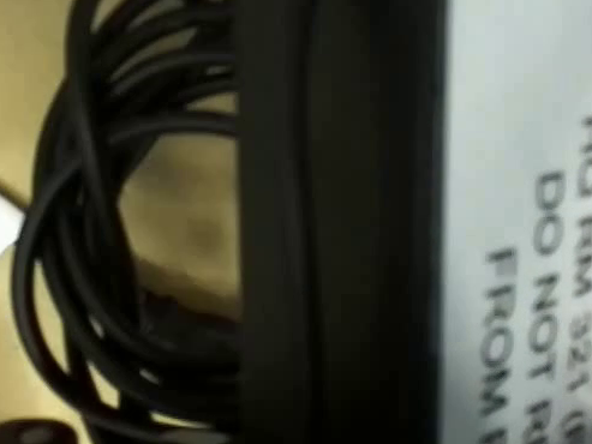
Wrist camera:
[request] Tell me the distance from the viewpoint to the surface at <148, 279>.
[reply] approximately 8.6 inches
[request] Camera distance of the surface at <326, 193>?
[reply] approximately 4.0 inches
[request] Camera distance of the surface at <18, 377>?
[reply] approximately 8.2 inches
[request] Please tell me the depth of the surface at <418, 165> as seen from the camera.
[reply] approximately 3.7 inches
[request] camera to the surface at <539, 303> distance pls
[reply] approximately 4.2 inches
[request] Tell me the distance between the camera and the surface at <282, 219>.
[reply] approximately 4.1 inches
[request] The surface at <482, 251> — depth?
[reply] approximately 3.9 inches
